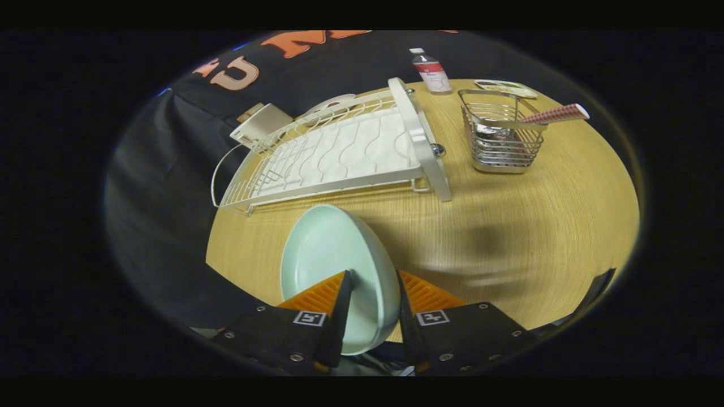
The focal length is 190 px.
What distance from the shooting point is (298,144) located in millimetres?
399

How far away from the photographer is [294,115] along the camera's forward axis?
23.66 inches

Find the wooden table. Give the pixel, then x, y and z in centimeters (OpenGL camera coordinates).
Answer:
(508, 226), at (15.3, -2.0, -15.8)

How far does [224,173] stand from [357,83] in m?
0.928

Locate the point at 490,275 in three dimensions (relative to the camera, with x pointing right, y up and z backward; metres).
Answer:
(0.126, -0.076, -0.148)

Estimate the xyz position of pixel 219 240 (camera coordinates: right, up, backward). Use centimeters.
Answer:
(-47.2, -10.9, -44.6)

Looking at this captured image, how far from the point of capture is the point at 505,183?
0.176 m

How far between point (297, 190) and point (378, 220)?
11.7cm

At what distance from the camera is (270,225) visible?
1.082 feet

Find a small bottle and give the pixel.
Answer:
(430, 70)

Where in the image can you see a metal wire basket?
(501, 135)

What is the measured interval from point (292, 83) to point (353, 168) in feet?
1.801

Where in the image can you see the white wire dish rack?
(339,153)

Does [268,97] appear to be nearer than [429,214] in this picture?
No

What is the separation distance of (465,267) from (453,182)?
115mm

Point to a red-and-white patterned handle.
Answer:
[556,114]

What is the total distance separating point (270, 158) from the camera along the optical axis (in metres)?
0.445

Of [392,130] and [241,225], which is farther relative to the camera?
[241,225]

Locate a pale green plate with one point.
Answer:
(330, 255)

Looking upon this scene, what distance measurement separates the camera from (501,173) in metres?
0.184

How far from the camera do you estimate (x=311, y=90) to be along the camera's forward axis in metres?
0.498

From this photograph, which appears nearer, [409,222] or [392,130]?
[409,222]

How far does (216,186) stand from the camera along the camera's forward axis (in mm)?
809
